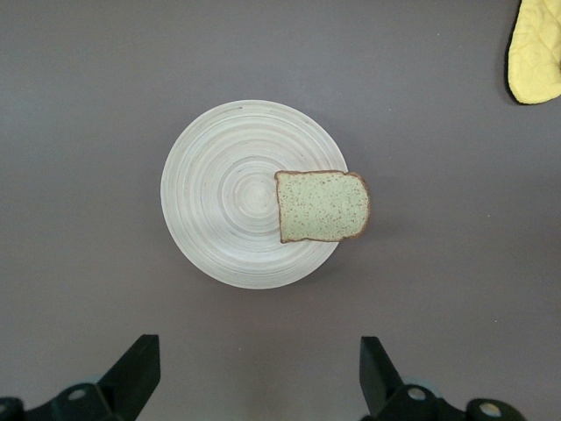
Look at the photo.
Which side of the plate seen at x=219, y=184 is the bread on in the image, left or right? Format: JSON -> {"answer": "right"}
Is the bread less wide than 30 centimeters? Format: JSON -> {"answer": true}
